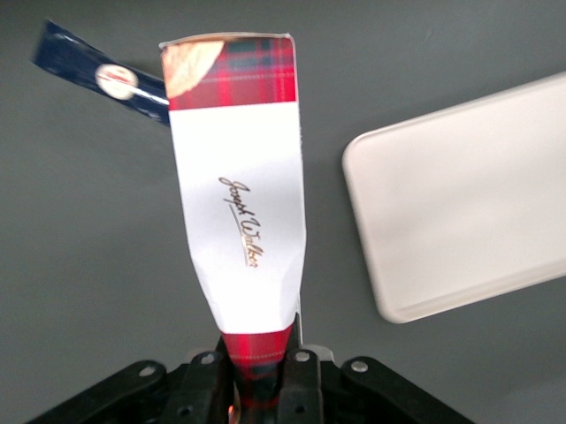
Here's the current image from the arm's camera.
Less than 0.2 meters between the lens and the spot at (302,144)? Answer yes or no.
No.
Tell me the distance from the viewpoint to the spot at (470,172). In m, please.
The camera sees the spot at (470,172) at a depth of 0.394 meters.
In terms of depth, which comes first from the camera: the spot at (393,289) or the spot at (227,245)?
Out of the spot at (393,289) and the spot at (227,245), closest to the camera is the spot at (227,245).
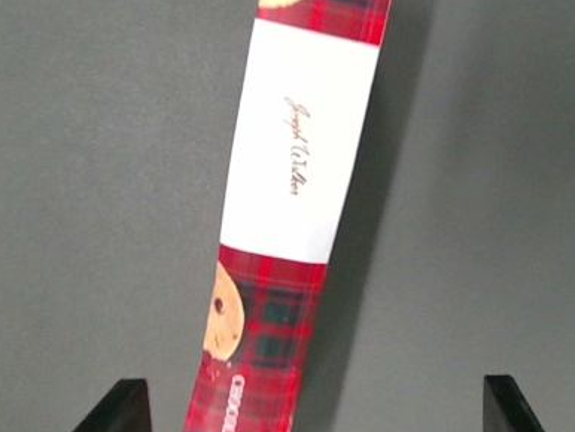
Less than 0.5 meters between the lens and the spot at (468,197)? Answer yes or no.
Yes.
Tell me the distance from the viewpoint to the spot at (425,27). In m, please.
The camera sees the spot at (425,27) at a depth of 0.252 meters.
In terms of depth, which comes first from the camera: the spot at (422,431) or the spot at (203,46)?
Out of the spot at (422,431) and the spot at (203,46), closest to the camera is the spot at (203,46).
